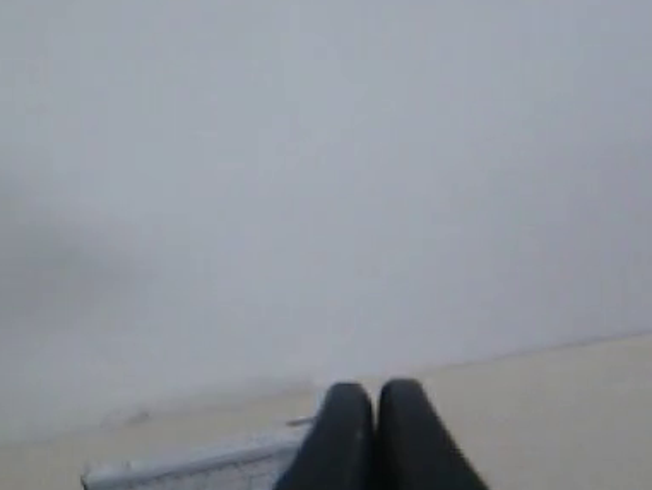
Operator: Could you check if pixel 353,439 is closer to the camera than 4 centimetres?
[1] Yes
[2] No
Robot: 2
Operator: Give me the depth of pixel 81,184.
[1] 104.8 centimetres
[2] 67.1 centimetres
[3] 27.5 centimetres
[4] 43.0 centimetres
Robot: 2
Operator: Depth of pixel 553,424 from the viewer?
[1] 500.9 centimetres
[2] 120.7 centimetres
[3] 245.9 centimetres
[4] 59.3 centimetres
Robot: 4
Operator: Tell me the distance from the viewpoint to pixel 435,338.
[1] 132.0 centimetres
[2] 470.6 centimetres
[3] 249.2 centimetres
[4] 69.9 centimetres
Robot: 4
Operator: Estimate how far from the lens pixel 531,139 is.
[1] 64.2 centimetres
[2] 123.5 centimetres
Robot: 1
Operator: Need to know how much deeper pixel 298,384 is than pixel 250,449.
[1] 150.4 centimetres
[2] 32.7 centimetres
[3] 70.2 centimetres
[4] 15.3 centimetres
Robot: 4
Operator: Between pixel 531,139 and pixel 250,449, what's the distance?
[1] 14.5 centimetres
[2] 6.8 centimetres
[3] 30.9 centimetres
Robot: 3
